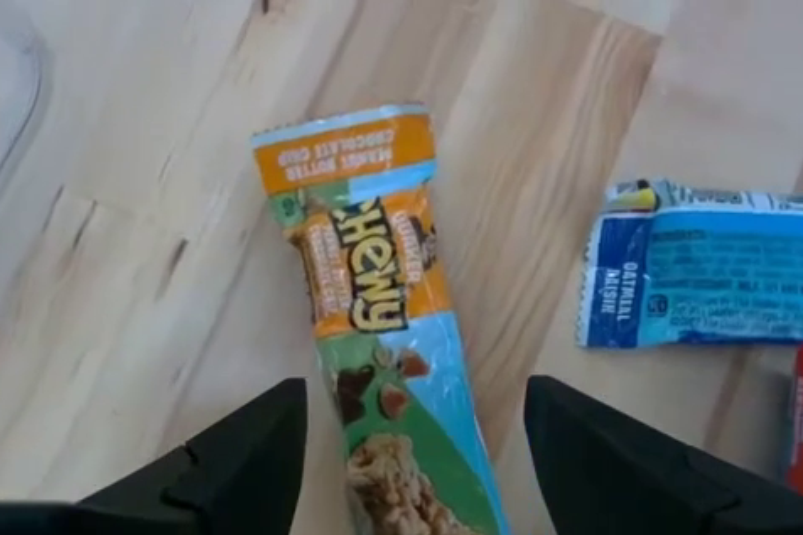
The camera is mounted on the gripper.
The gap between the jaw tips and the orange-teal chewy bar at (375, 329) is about two centimetres.
